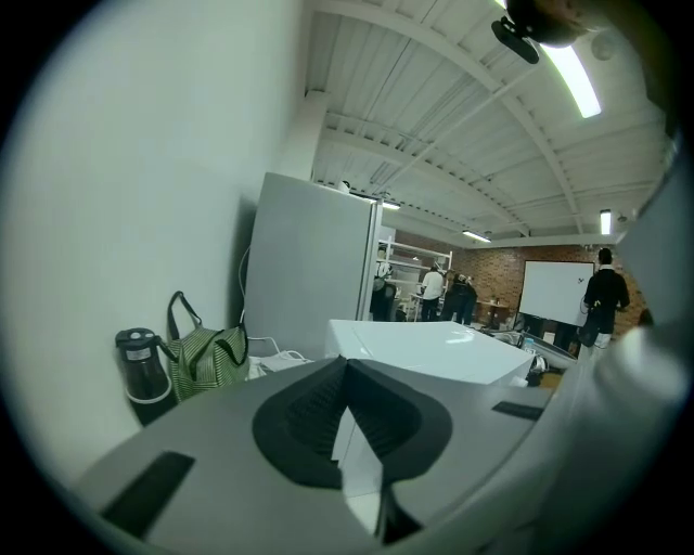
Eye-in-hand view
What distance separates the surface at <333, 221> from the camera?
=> 702 millimetres
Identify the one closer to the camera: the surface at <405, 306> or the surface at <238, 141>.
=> The surface at <238, 141>
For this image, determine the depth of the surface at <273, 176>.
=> 582 millimetres
